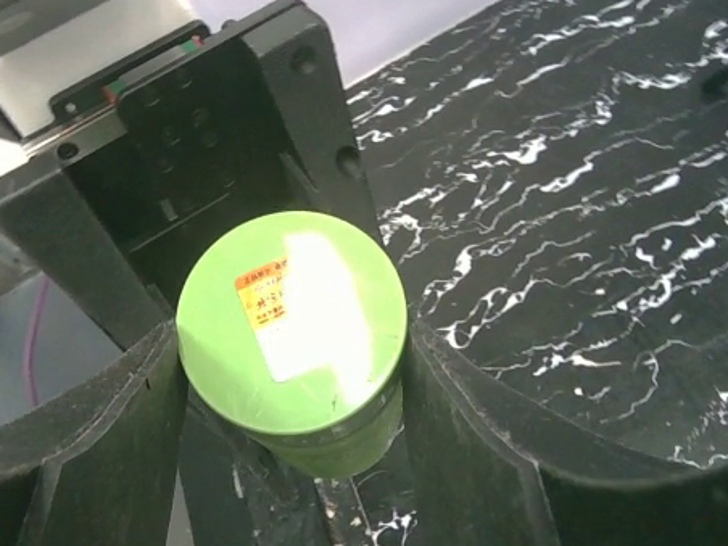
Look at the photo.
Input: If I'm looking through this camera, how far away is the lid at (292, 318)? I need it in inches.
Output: 5.2in
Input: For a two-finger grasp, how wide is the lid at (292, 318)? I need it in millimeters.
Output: 48mm
